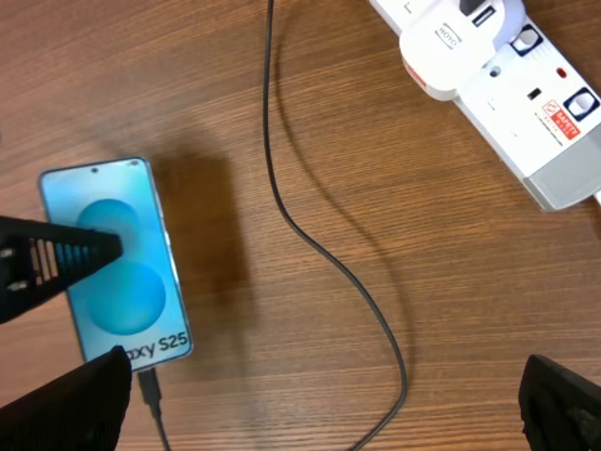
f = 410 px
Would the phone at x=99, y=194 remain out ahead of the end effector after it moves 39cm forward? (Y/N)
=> N.
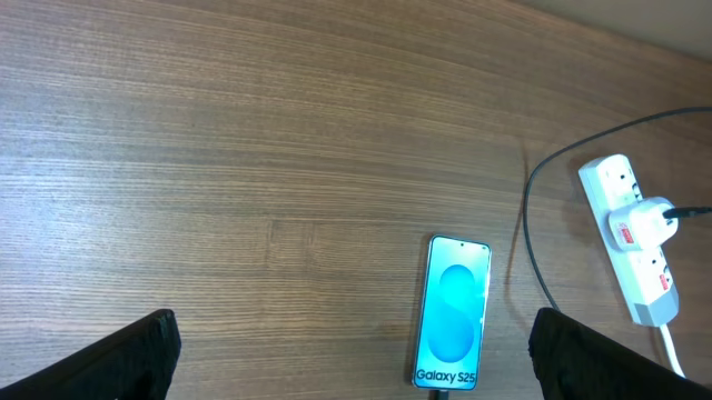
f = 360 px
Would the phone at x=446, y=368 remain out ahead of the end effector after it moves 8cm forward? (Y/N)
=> Y.
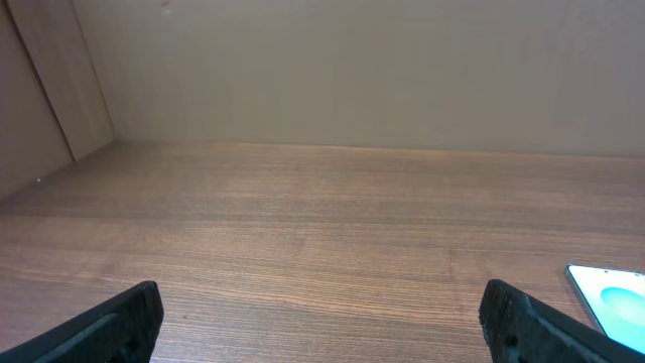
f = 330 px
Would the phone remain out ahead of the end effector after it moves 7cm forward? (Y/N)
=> Y.
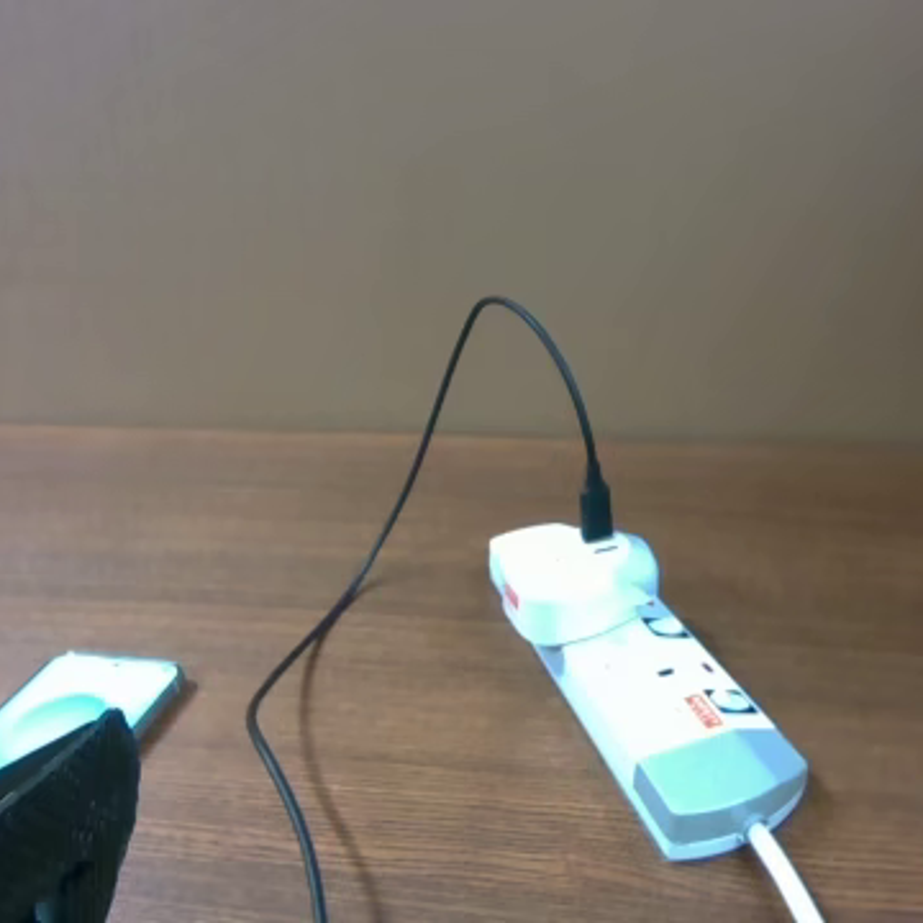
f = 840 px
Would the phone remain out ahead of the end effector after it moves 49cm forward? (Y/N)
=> N.
